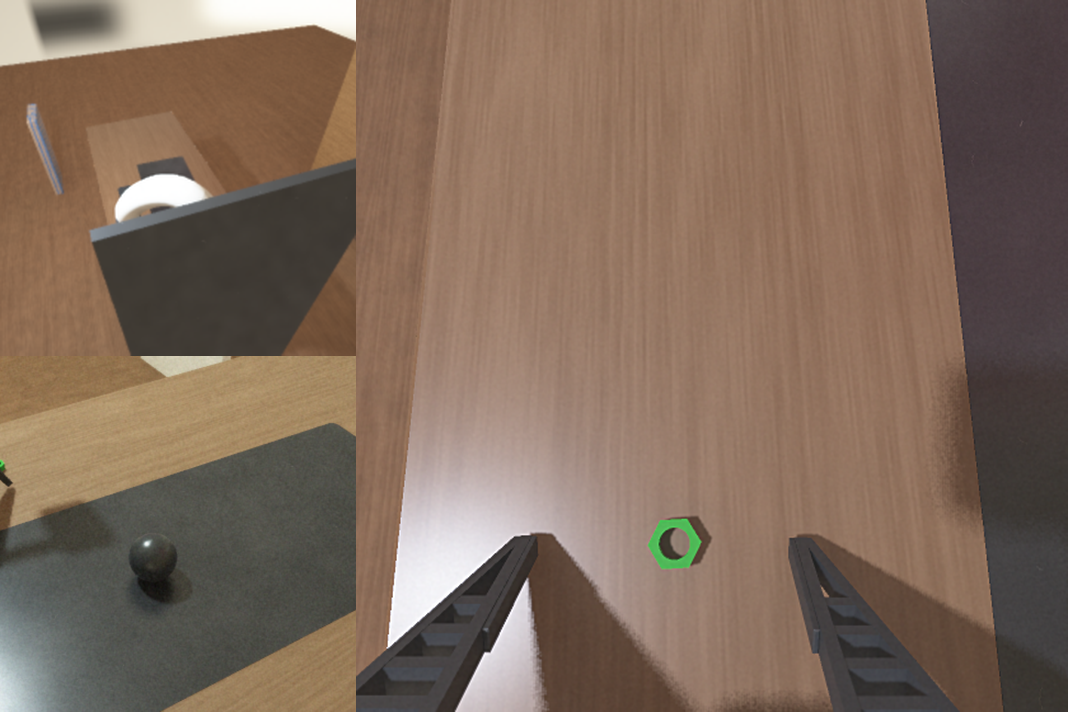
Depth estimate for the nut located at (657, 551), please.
16.3 centimetres
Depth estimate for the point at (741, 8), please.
22.5 centimetres
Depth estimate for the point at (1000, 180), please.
20.7 centimetres
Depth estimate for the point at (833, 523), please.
17.3 centimetres
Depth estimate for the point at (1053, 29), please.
22.6 centimetres
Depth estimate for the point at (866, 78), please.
21.8 centimetres
